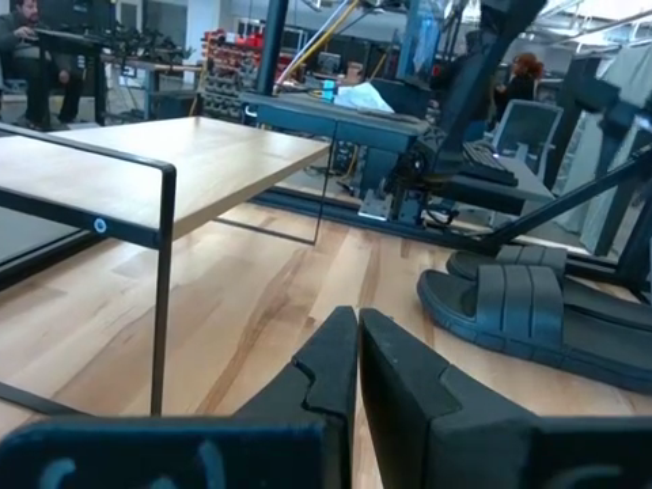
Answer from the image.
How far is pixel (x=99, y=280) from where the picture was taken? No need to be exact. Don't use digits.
nineteen inches
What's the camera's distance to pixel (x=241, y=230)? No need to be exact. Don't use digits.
twenty-six inches
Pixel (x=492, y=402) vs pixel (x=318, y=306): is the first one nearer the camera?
yes
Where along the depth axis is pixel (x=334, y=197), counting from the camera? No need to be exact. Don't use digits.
thirty-two inches
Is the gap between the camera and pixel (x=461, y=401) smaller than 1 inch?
no
